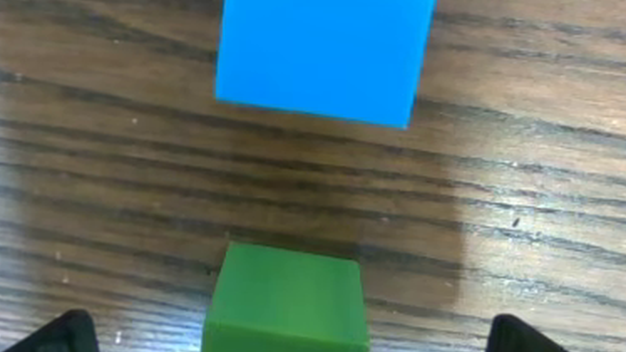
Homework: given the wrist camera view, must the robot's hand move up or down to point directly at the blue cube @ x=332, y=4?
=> up
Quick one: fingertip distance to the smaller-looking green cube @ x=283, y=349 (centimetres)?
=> roughly 1.6 centimeters
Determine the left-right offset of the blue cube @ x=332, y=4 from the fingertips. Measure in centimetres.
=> 0.5 centimeters to the right
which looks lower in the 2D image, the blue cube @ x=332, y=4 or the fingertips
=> the fingertips
